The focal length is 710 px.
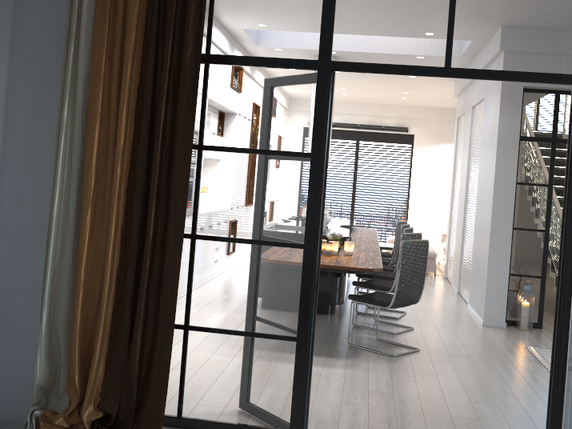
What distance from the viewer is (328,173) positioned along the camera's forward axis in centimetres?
1669

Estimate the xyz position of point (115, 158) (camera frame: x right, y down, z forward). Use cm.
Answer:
(-91, -30, 376)

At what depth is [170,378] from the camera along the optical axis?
4131 millimetres

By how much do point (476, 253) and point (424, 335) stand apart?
2.02 meters

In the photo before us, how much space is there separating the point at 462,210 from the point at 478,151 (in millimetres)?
1317

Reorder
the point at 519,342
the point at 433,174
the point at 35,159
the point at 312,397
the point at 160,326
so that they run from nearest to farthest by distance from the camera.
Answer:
the point at 160,326 → the point at 35,159 → the point at 312,397 → the point at 519,342 → the point at 433,174

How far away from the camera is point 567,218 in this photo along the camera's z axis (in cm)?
382

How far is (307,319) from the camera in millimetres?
4014

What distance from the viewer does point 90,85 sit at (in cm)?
380

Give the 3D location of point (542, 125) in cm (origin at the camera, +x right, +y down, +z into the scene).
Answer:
(291, -101, 803)

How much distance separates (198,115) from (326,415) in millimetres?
2047

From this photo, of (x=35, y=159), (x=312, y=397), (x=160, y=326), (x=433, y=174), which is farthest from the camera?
(x=433, y=174)

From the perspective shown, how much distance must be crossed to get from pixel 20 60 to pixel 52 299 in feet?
4.42

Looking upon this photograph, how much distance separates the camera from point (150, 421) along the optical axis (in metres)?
3.67

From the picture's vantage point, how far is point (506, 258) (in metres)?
7.95

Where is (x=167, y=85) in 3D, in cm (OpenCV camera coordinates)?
(-62, -68, 370)

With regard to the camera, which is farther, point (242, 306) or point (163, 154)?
point (242, 306)

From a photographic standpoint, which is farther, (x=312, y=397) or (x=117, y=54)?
(x=312, y=397)

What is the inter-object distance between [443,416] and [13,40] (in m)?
3.53

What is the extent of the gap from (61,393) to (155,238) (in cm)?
102

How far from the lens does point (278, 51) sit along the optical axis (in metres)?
3.98

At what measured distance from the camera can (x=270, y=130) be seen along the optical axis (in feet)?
13.1

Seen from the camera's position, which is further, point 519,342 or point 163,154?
point 519,342
